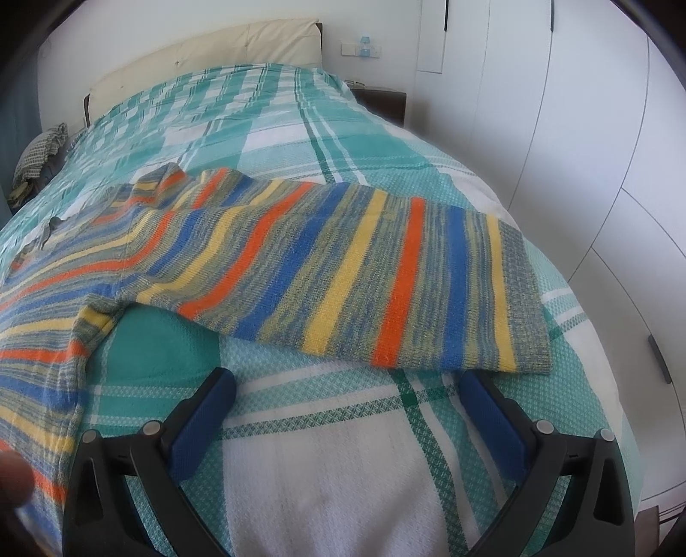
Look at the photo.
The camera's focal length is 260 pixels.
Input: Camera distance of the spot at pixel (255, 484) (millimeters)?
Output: ~66 mm
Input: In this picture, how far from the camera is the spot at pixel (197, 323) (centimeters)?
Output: ~10.7 cm
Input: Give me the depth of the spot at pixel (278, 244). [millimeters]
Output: ~136 mm
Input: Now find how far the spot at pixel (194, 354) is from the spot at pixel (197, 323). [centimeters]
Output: ~1.6 cm
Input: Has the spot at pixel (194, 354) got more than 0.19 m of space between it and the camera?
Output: No
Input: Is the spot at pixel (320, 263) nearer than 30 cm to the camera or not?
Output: Yes
